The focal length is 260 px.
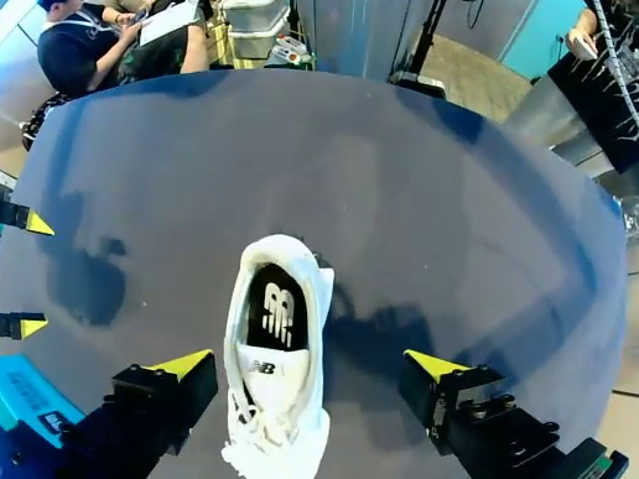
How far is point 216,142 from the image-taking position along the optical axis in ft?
1.087

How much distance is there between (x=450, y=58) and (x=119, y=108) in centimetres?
201.7

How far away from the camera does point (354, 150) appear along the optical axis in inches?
12.84

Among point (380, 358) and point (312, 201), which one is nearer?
point (380, 358)

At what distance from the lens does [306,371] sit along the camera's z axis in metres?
0.178

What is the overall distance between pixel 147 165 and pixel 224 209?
16.5cm

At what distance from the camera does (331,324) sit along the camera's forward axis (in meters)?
0.275

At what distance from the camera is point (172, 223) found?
0.304m

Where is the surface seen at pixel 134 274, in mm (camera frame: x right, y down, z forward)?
(-250, 43, 288)

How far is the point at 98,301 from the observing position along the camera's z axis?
27.7 cm

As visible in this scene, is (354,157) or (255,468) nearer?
(255,468)

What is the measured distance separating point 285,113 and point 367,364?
343 mm

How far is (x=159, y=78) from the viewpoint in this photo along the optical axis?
14.76 inches

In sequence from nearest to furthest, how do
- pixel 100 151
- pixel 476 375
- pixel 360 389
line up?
pixel 476 375, pixel 360 389, pixel 100 151

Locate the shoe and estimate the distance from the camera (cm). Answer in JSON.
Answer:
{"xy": [274, 362], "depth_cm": 17.5}

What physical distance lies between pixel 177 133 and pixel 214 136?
0.233ft

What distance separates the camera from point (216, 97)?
353mm

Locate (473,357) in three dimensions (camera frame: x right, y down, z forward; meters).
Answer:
(0.196, 0.144, 0.264)
